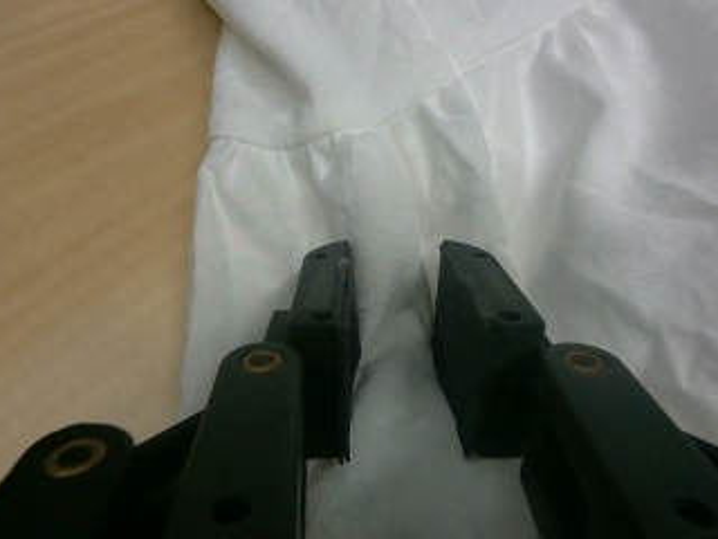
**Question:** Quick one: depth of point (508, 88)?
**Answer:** approx. 0.173 meters

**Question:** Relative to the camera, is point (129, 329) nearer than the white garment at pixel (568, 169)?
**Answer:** yes

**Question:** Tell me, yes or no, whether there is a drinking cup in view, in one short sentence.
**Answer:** No, there is no drinking cup in view.

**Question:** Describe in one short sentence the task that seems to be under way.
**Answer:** The gripper seems to be handling a piece of fabric, perhaps to pick it up or fold it.

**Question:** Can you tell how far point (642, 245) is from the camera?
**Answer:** approx. 0.143 meters

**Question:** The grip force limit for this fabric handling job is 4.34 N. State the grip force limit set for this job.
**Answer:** 4.34 N

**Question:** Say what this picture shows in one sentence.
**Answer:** Two black gripper fingers are held open over a wrinkled white cloth item with a gathered seam, lying on a light wood-grain surface.

